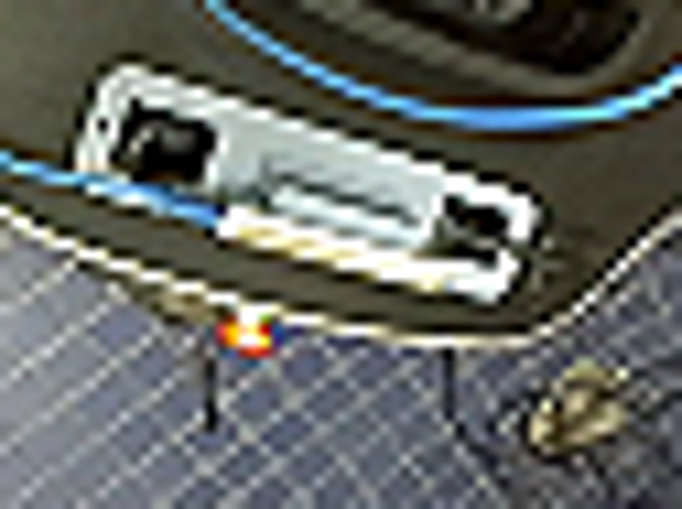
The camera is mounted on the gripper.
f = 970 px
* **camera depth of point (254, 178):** 41 centimetres
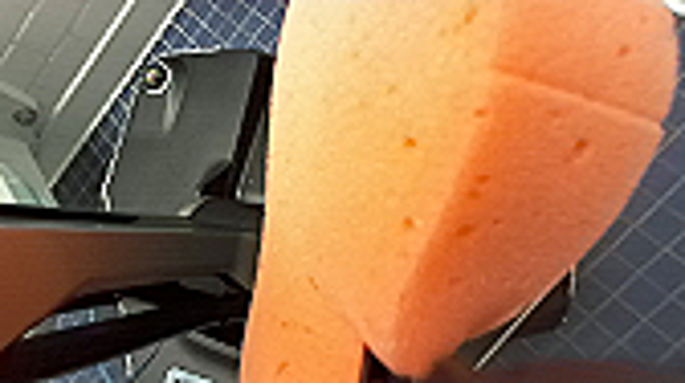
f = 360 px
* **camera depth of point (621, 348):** 57 centimetres
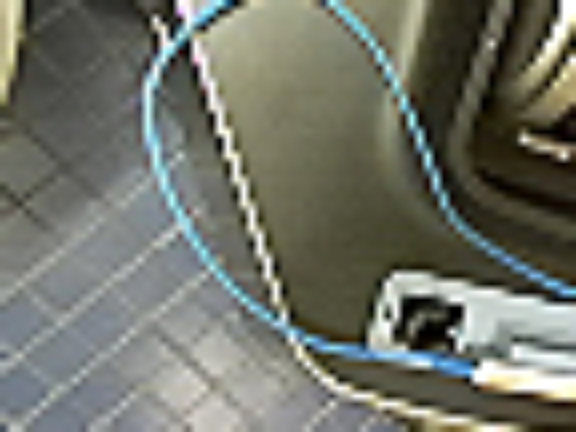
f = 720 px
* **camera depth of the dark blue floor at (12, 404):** 75 centimetres
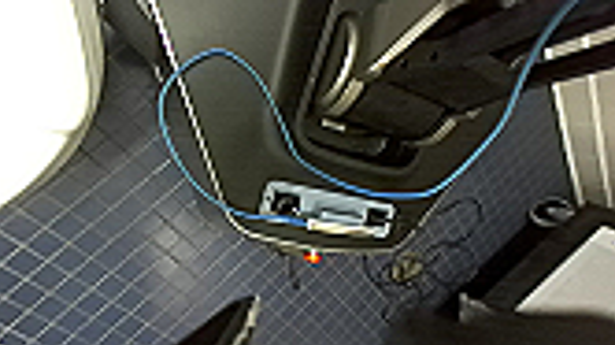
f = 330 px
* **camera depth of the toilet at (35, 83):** 23 centimetres
